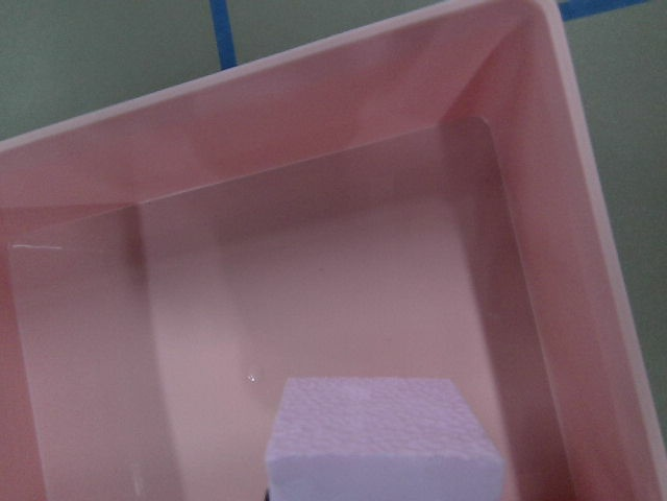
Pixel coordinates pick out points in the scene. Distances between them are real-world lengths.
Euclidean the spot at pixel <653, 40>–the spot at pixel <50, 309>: 36.7 centimetres
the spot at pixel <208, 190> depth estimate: 27.8 centimetres
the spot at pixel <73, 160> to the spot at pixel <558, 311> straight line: 22.2 centimetres
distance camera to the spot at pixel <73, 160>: 21.1 centimetres
